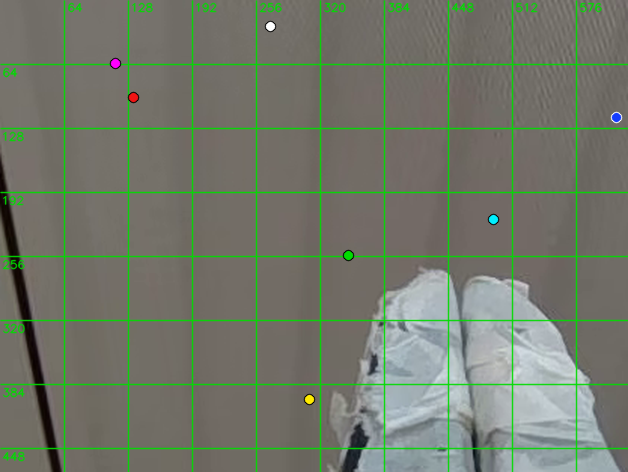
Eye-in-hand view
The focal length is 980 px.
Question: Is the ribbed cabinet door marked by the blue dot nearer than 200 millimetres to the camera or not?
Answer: No.

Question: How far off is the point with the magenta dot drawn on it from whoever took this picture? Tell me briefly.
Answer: 328 millimetres or so.

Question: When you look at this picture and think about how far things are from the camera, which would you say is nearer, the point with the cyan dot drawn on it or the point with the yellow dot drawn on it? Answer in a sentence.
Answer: The point with the cyan dot drawn on it.

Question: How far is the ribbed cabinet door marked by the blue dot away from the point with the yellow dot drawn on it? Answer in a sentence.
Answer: That's roughly 171 millimetres.

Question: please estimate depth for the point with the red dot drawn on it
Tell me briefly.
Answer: Roughly 334 millimetres from the viewpoint.

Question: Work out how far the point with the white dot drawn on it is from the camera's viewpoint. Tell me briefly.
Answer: Looks like 314 millimetres.

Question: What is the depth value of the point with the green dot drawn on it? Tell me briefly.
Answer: Approximately 360 millimetres.

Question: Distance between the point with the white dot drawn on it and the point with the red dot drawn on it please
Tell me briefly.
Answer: ~53 millimetres

